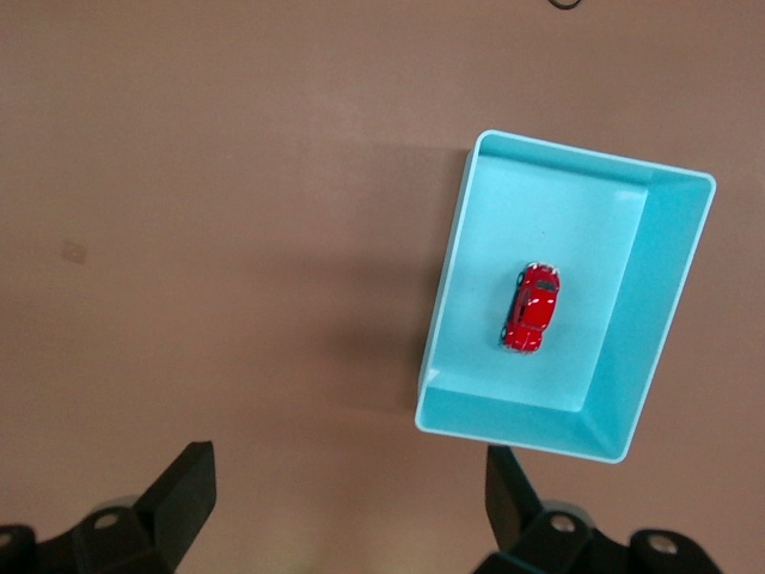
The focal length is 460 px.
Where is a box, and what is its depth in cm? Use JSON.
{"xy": [672, 300], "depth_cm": 47.0}
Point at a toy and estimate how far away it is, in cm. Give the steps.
Pixel: (532, 306)
Edge pixels: (519, 351), (547, 266)
Size in pixels = √((547 − 519)² + (351 − 266)²) = 89 px
Actual size ≈ 10.8 cm
Depth = focal length × actual size ÷ size in pixels = 460 × 10.8 ÷ 89 = 55.8 cm
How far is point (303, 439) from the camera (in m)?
0.617
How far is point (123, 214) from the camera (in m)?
0.558
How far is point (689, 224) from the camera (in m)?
0.467
